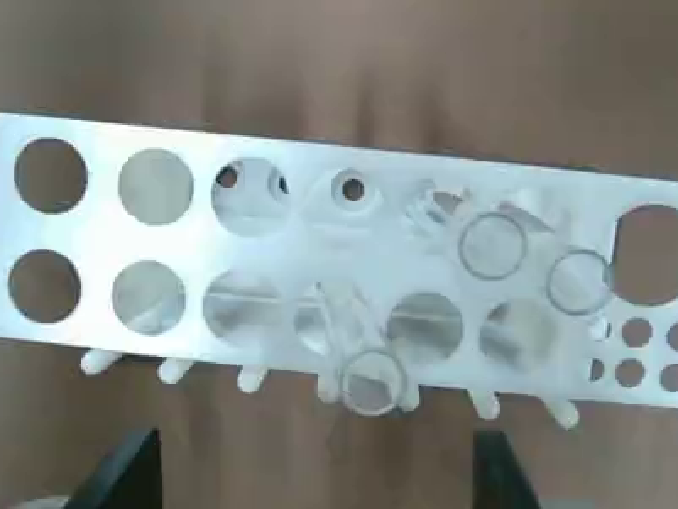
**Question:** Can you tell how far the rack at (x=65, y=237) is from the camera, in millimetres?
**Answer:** 198 mm

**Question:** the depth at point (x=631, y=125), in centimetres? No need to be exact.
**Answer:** 28 cm

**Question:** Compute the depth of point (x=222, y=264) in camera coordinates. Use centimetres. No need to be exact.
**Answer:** 20 cm

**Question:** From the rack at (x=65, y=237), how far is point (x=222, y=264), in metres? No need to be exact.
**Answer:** 0.05 m

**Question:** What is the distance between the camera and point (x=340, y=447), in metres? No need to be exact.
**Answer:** 0.31 m

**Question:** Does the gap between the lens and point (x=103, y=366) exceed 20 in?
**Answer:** No

